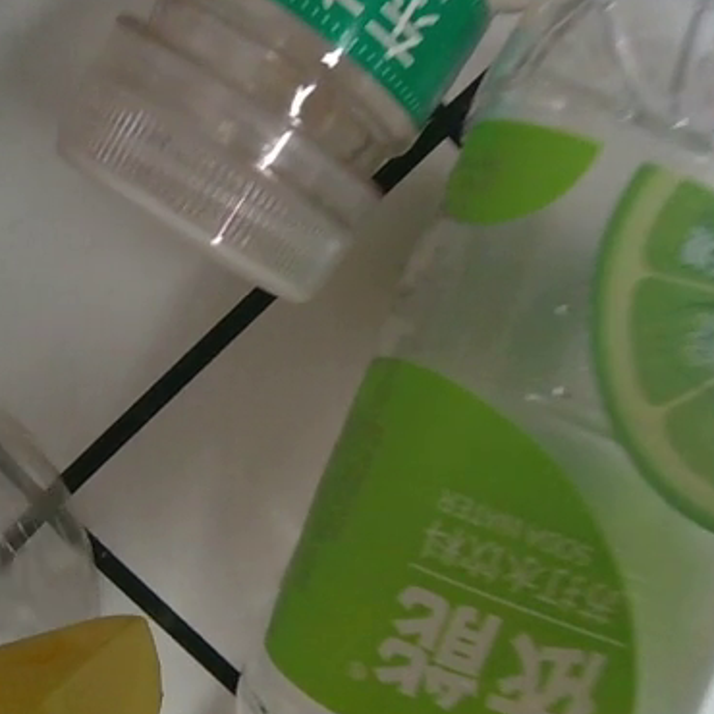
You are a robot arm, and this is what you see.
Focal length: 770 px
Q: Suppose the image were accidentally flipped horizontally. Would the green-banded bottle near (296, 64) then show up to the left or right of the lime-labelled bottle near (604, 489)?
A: right
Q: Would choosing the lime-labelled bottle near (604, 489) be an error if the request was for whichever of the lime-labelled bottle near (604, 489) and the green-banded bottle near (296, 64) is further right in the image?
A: no
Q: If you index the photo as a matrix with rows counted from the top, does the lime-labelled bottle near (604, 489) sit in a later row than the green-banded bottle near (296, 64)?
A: yes
